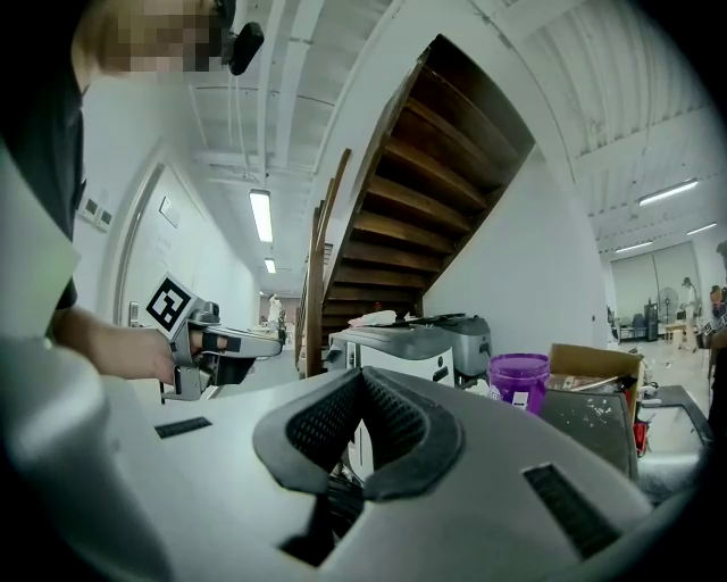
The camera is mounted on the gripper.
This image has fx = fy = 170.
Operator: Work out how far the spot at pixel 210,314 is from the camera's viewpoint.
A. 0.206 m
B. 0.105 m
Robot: A. 0.206 m
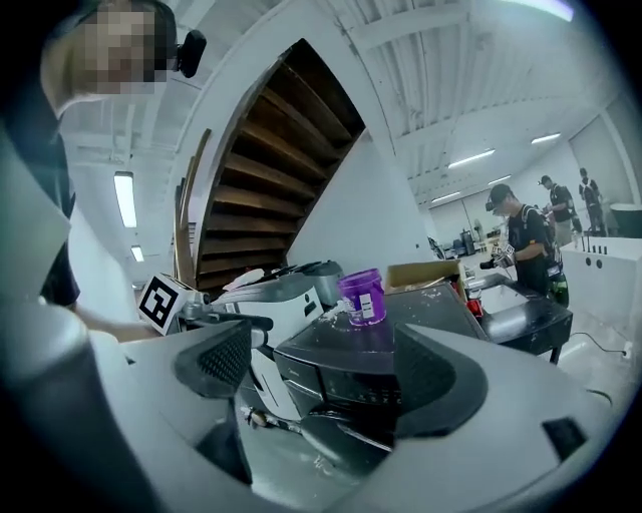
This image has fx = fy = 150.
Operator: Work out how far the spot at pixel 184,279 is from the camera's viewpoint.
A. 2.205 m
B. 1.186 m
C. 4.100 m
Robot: B. 1.186 m
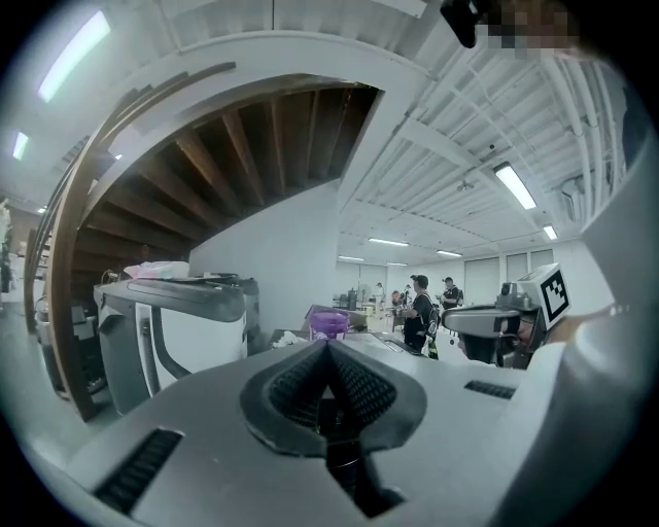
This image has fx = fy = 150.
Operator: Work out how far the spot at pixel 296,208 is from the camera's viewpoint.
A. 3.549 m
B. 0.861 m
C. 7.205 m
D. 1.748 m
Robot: D. 1.748 m
